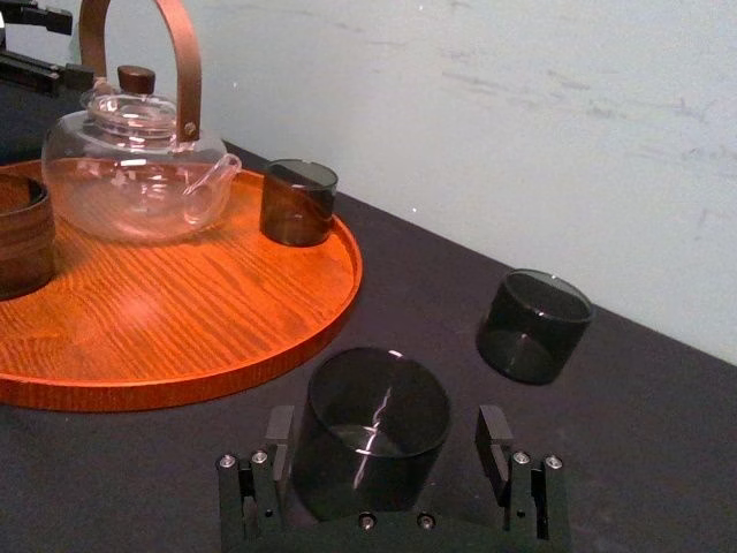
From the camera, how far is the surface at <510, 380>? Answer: roughly 32 centimetres
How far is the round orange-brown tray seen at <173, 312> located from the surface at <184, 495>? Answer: roughly 13 centimetres
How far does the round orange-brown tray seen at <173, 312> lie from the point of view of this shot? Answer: roughly 30 centimetres
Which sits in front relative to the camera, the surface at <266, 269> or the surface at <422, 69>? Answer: the surface at <266, 269>
